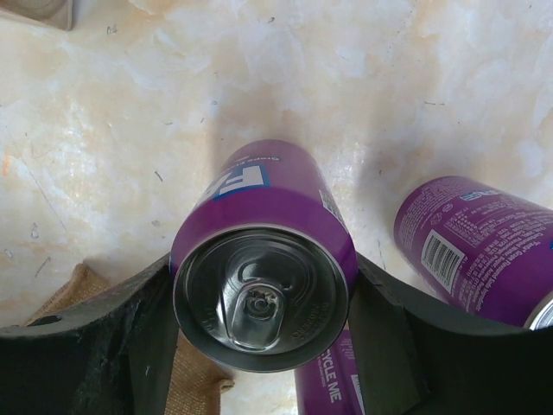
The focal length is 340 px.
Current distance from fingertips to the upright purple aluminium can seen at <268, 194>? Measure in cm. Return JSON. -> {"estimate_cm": 4.9}
